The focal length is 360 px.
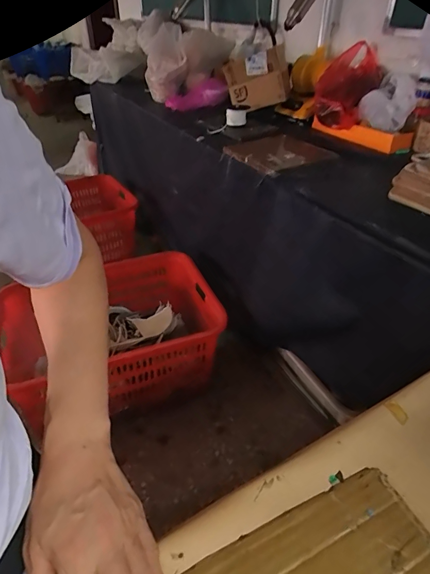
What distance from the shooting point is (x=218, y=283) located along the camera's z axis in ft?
5.15

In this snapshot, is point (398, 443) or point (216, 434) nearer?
point (398, 443)

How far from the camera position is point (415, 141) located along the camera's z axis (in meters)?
1.17

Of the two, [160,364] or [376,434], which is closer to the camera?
[376,434]

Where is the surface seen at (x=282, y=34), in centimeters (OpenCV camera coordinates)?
(27.8, -104.3, 150.5)

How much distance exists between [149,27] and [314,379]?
2257 mm

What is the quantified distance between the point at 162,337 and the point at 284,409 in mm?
497

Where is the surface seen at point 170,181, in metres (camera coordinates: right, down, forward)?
(-0.209, -0.497, 1.726)

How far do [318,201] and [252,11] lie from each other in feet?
4.11

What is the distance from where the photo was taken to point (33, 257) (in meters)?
0.25

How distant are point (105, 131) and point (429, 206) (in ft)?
5.83

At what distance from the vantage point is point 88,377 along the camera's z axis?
0.32m

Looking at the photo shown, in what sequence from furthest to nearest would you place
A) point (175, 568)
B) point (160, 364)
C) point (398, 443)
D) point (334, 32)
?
1. point (334, 32)
2. point (160, 364)
3. point (398, 443)
4. point (175, 568)

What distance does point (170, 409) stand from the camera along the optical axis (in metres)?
1.27

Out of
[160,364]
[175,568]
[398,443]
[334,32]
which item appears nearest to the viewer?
[175,568]

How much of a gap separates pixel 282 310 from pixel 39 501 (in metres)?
0.86

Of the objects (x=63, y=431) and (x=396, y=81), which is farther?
(x=396, y=81)

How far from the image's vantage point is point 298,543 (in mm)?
284

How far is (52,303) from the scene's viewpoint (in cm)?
35.6

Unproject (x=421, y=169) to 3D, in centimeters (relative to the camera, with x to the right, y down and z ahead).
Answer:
(46.4, -26.4, 81.9)

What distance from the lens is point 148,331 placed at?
1347 millimetres

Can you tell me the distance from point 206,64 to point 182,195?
0.58 meters

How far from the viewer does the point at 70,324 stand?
1.127ft
